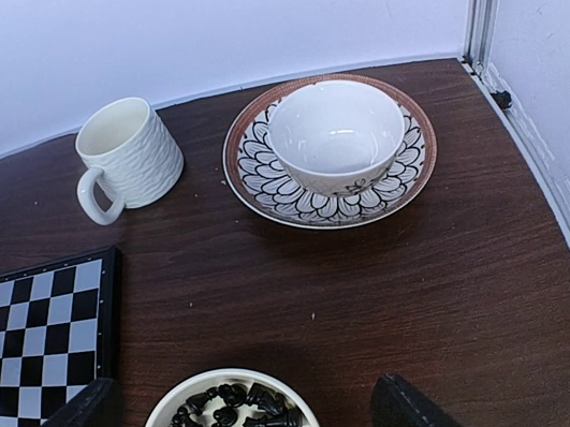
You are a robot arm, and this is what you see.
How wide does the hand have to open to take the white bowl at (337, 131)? 11.3 cm.
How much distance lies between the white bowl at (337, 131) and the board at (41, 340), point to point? 35.6 cm.
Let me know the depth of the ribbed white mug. 34.2 cm.
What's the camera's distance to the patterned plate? 35.8 cm.
